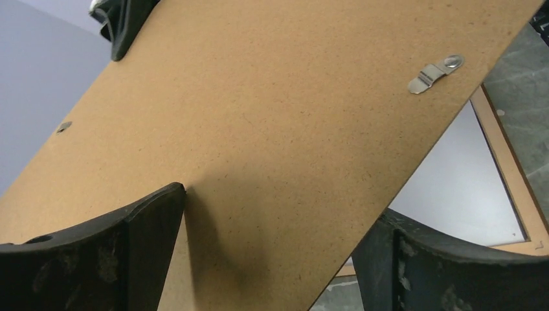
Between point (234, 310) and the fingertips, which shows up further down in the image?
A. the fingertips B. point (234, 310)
B. point (234, 310)
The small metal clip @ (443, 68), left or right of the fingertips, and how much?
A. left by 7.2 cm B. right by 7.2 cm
B. right by 7.2 cm
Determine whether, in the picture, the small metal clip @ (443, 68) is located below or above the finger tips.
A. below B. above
B. above
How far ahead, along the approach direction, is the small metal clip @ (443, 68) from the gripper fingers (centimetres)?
1.6 cm.
